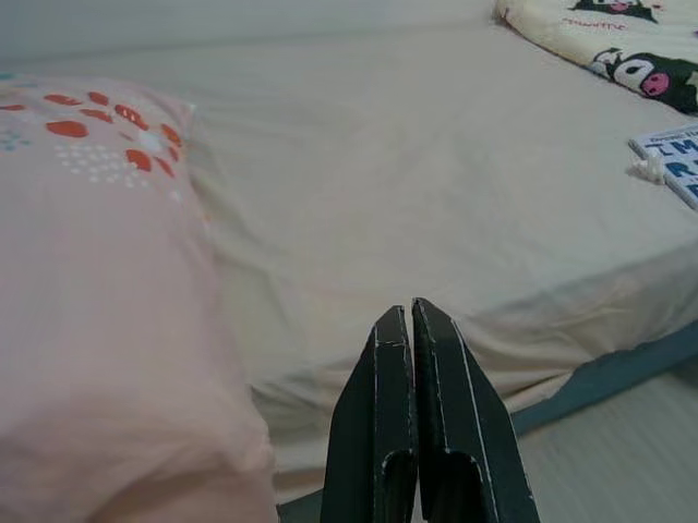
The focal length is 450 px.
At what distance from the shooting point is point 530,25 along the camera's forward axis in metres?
1.04

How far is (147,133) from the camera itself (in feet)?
1.46

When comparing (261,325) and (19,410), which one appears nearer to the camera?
(19,410)

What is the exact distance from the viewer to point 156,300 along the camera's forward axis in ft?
0.96

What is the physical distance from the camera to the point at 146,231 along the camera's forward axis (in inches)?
13.00

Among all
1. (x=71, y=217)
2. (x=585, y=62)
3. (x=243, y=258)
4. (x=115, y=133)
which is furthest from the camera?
(x=585, y=62)

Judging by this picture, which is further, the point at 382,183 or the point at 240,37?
the point at 240,37

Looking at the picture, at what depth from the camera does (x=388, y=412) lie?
74 millimetres

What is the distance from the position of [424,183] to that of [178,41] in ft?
2.15

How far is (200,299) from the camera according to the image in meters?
0.33

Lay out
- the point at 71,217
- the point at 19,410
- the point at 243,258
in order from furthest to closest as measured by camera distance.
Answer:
1. the point at 243,258
2. the point at 71,217
3. the point at 19,410

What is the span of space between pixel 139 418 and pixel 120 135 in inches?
10.64

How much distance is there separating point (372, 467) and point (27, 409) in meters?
0.23

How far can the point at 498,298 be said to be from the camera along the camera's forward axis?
0.45 metres

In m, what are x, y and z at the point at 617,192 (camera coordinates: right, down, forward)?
(0.350, -0.090, 0.591)

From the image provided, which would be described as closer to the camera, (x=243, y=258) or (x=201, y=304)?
(x=201, y=304)

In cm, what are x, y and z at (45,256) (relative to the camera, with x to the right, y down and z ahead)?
(-19.2, -0.2, 27.4)

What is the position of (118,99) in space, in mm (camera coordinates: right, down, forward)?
(-256, -174, 479)

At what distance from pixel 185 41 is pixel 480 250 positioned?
0.78 metres

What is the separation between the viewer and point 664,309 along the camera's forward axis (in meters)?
0.56

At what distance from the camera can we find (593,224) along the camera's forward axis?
21.23 inches

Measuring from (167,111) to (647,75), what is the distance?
0.85 m

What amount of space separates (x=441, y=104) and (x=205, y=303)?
2.033 ft
